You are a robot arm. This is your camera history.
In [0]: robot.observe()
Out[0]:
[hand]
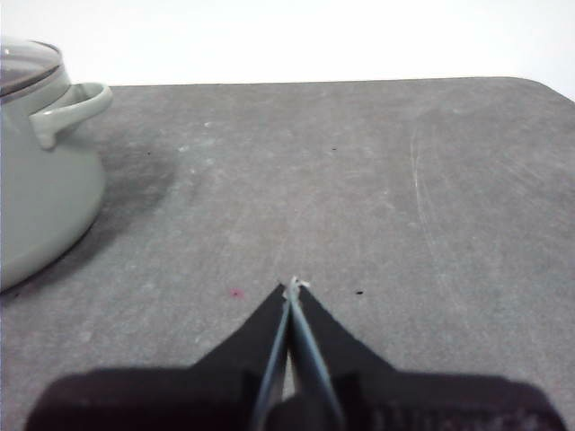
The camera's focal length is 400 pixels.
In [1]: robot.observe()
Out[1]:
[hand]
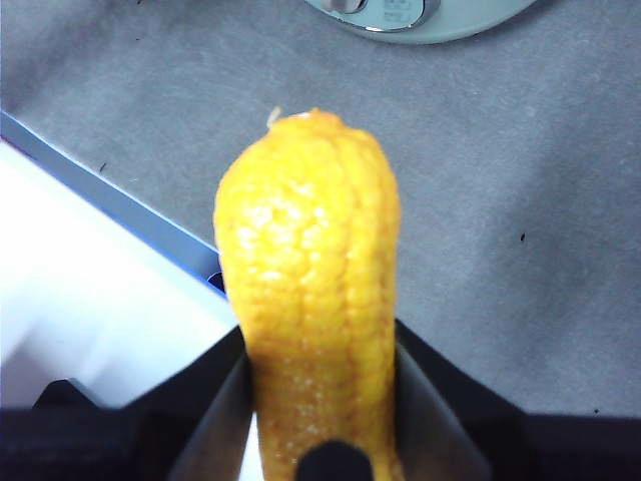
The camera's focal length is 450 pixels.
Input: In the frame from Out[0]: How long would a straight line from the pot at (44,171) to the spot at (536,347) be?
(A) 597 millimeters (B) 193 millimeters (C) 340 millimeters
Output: (C) 340 millimeters
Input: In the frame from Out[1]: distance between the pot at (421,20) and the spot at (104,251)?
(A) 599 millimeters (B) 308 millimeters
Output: (B) 308 millimeters
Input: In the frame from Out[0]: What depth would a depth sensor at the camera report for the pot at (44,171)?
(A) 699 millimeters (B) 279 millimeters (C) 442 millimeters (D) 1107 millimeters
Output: (B) 279 millimeters
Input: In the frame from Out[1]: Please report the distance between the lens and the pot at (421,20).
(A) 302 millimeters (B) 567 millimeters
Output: (A) 302 millimeters
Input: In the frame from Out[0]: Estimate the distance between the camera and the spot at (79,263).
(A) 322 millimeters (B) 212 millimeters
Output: (A) 322 millimeters
